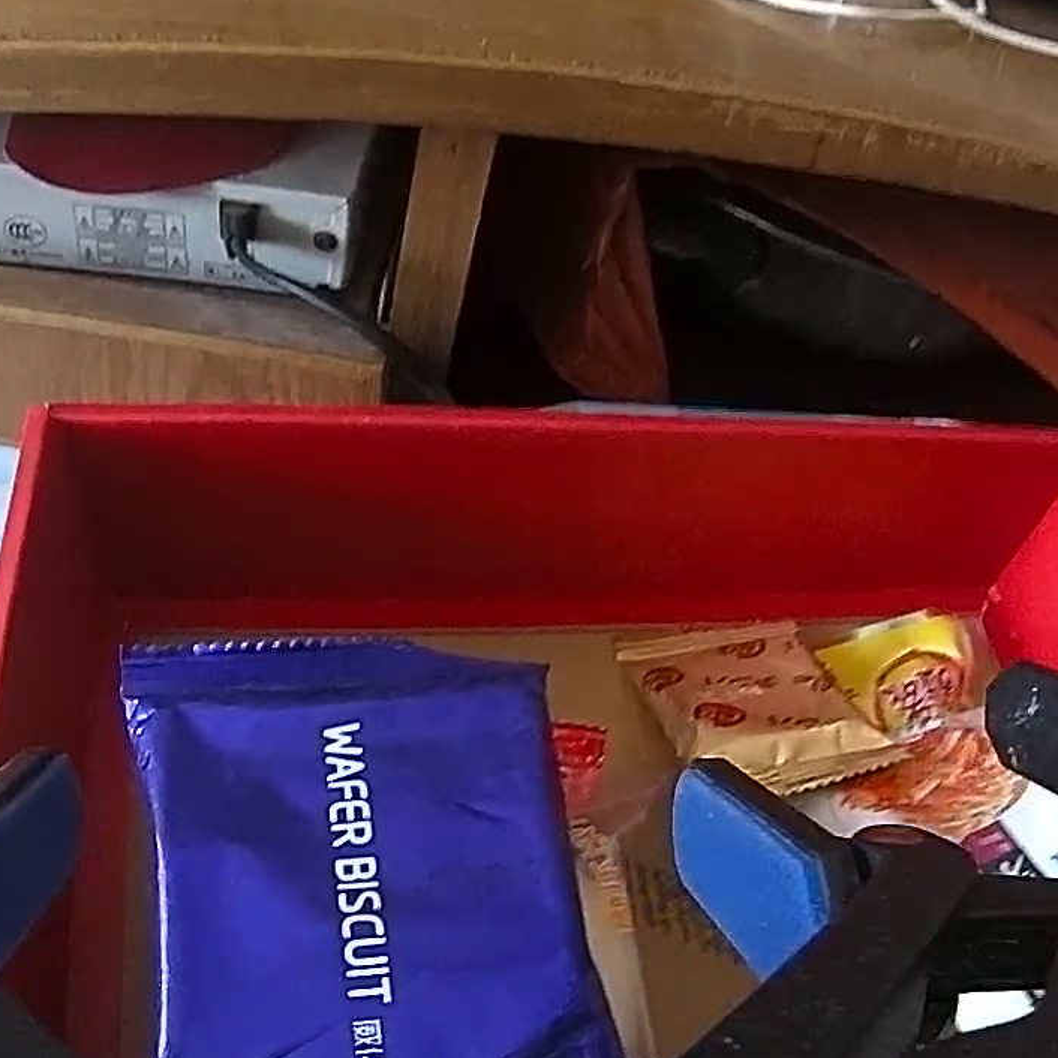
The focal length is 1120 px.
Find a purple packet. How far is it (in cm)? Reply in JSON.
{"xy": [366, 889], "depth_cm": 16.8}
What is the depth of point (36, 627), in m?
0.21
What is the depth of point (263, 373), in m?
0.28
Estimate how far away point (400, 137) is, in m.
0.33
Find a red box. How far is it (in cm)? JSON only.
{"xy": [399, 516], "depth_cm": 26.3}
